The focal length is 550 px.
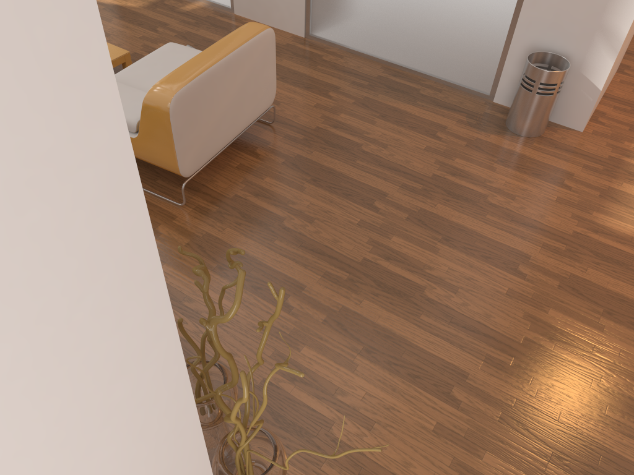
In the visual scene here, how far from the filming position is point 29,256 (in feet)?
1.63

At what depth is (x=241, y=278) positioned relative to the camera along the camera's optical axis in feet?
3.64

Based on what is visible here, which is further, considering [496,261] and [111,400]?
[496,261]

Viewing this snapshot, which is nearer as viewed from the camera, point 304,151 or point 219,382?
point 219,382

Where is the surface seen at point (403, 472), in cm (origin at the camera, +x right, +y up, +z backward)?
(31, -83, -195)

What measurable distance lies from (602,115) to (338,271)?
2292 mm

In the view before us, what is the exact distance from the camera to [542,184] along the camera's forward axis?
10.2 ft

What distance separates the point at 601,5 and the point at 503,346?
2032mm

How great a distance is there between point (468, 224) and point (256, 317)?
4.03ft

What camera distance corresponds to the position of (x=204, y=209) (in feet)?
9.39

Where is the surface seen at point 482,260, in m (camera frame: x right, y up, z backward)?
(0.81, -0.11, -2.68)

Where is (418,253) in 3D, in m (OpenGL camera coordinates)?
(0.50, -0.08, -2.70)

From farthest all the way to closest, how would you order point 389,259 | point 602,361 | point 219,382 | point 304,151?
point 304,151 → point 389,259 → point 602,361 → point 219,382

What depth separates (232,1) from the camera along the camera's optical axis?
4.49 metres

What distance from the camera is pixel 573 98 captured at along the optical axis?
11.2 ft

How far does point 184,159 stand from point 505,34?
2.17 m

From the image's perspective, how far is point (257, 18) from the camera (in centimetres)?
444

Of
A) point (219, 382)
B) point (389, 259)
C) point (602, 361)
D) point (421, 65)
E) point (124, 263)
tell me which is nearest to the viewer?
point (124, 263)

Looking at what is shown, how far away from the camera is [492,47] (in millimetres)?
3526

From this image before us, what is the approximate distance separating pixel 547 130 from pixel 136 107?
2493mm

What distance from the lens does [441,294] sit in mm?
2522

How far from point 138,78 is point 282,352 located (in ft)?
5.91
